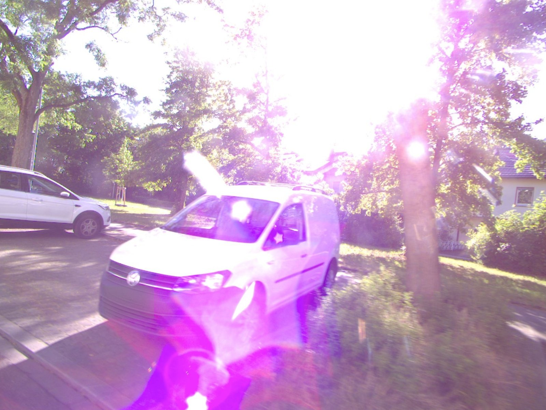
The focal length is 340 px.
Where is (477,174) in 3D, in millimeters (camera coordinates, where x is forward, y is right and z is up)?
(11966, 7339, 1054)

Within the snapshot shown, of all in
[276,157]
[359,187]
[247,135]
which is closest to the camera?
[359,187]

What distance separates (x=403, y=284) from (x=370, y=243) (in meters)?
16.9

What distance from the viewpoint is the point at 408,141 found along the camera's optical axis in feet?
13.8

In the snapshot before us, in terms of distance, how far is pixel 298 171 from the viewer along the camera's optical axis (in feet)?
61.3

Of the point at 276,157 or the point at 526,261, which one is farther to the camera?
the point at 276,157

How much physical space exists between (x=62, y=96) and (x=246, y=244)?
13.1 meters

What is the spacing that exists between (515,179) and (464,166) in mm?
18652

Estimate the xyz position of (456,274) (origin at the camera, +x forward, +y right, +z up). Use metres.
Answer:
(10.85, 6.03, -2.19)

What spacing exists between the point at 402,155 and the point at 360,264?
616 cm

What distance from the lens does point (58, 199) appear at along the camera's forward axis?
9.06m

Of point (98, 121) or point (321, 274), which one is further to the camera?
point (98, 121)

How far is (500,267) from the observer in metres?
15.7

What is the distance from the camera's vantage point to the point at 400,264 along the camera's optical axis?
11.6m

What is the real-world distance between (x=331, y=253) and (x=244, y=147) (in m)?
15.2

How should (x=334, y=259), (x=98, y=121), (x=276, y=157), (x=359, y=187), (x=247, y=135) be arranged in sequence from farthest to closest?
(x=276, y=157) > (x=247, y=135) > (x=359, y=187) > (x=98, y=121) > (x=334, y=259)

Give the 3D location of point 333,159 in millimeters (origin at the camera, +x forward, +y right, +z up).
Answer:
(40691, 7335, 5247)

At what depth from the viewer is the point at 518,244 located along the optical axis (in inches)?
582

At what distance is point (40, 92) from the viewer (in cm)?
1132

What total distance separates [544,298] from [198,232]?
7.91m

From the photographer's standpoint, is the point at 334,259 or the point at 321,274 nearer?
the point at 321,274

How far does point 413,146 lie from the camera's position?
4167 millimetres

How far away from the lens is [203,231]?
403 centimetres
